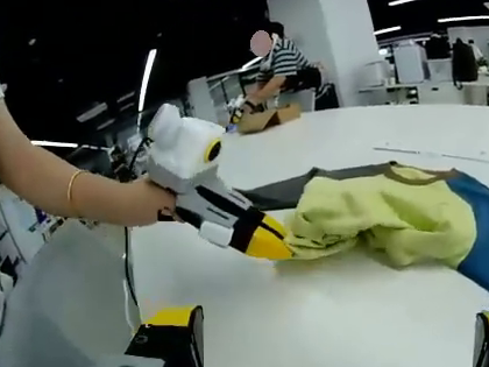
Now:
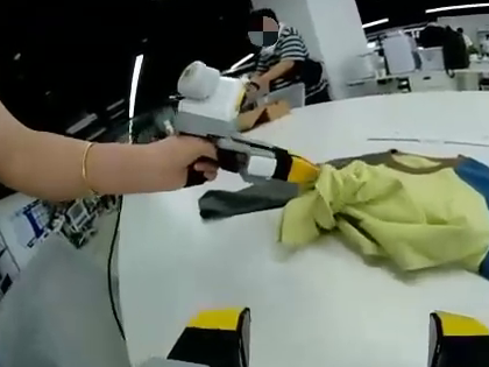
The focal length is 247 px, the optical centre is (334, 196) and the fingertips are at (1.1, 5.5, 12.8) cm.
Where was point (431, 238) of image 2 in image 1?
[419, 240]
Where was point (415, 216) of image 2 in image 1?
[407, 221]
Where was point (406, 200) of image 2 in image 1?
[401, 208]
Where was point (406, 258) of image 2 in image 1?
[398, 256]
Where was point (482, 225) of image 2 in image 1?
[466, 231]
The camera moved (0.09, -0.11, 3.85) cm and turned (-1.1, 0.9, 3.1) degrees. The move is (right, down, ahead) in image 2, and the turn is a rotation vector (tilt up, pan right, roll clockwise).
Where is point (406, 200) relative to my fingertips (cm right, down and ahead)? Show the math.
Match in image 1: (401, 208)
Lens distortion: small
Without the rotation = (401, 208) rotated by (1.1, -0.9, -3.1) degrees = (397, 200)
Shift in x = 397 - 406 = -9 px, too small to triangulate
Depth ≈ 23.2 cm
Right of the camera ≈ 7.0 cm
Down from the camera ≈ 0.4 cm
From the fingertips = (right, down, depth) - fingertips = (7.0, 0.4, 23.2) - (1.1, 5.5, 12.8) = (5.9, -5.1, 10.4) cm
Would closing now pinch that exact spot? no
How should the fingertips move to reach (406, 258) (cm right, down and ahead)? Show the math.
Match in image 1: (398, 256)
Lens distortion: small
Without the rotation = (398, 256) rotated by (1.1, -0.9, -3.1) degrees = (397, 247)
Shift in y = 247 - 258 = -11 px
Pixels from centre = 247 - 196 = 51 px
Depth = (focal length * move down - pixels from centre * move ahead) / shift = (247 * (-0.11) - 51 * 3.85) / (-11) = (-27.17 - 196.35) / (-11) = -223.52 / (-11) = 20.3 cm
Right of the camera ≈ 6.2 cm
Down from the camera ≈ 5.3 cm
From the fingertips = (right, down, depth) - fingertips = (6.2, 5.3, 20.3) - (1.1, 5.5, 12.8) = (5.1, -0.2, 7.5) cm
Would closing now pinch that exact spot? no
